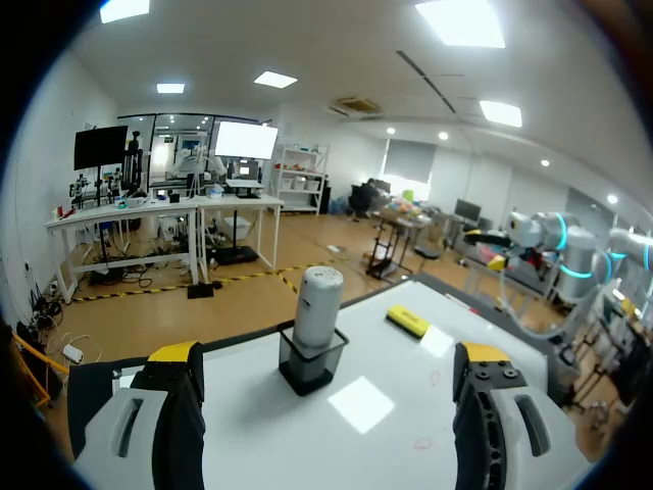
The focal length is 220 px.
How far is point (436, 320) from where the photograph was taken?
53.1 centimetres

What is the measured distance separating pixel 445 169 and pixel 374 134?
6.890ft

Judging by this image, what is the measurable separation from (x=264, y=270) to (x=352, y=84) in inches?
119.93

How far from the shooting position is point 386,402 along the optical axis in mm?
283

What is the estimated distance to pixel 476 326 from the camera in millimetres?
516

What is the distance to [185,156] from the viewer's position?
6.705ft

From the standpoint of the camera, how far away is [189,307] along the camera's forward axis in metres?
1.378

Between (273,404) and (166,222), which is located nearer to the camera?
(273,404)

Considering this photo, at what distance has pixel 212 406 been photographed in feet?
0.707

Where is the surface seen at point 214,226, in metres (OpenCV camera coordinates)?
(-1.558, -0.352, 2.579)

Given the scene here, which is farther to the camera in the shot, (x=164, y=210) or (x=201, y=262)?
(x=201, y=262)

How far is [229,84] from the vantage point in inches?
107.87

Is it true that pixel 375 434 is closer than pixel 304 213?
Yes

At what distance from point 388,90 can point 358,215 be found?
127.75 inches

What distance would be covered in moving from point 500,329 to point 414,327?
0.364 m

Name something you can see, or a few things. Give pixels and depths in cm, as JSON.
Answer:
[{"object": "eraser", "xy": [409, 321], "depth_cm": 46.8}, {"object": "probe", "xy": [316, 302], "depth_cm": 23.1}]

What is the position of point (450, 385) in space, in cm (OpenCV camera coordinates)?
(23.2, 26.0, 31.7)

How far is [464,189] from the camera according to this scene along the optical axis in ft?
12.712
